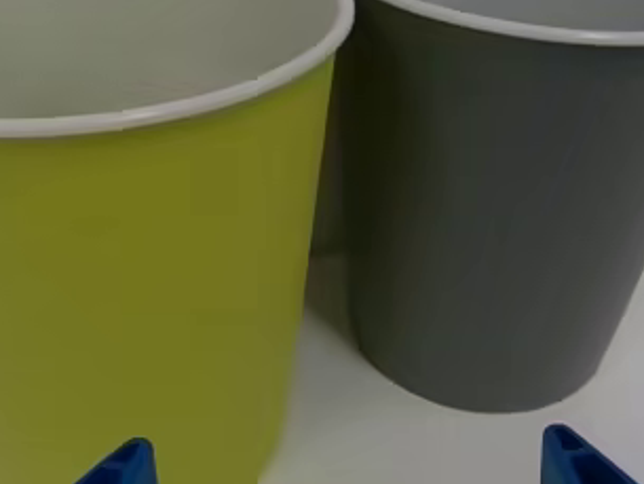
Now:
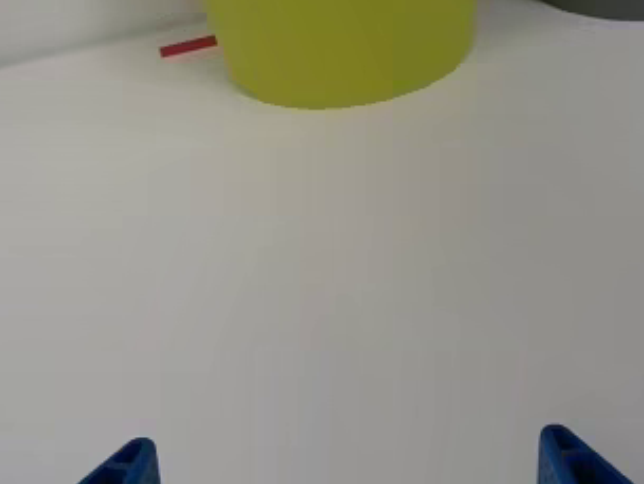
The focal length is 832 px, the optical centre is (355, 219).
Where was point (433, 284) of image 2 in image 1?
out of view
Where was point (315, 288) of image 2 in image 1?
out of view
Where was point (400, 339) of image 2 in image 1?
out of view
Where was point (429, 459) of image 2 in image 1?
out of view
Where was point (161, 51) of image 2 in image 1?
out of view
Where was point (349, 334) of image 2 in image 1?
out of view
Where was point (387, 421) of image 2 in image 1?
out of view
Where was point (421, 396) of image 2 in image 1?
out of view
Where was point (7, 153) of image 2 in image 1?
out of view
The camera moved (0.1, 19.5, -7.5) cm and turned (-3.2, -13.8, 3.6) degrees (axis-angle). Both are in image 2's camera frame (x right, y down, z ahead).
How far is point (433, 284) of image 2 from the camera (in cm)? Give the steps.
Match in image 1: out of view, so can't triangulate
Estimated depth ≈ 32.8 cm
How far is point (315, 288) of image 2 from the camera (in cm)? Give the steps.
Match in image 1: out of view, so can't triangulate
Estimated depth ≈ 33.8 cm
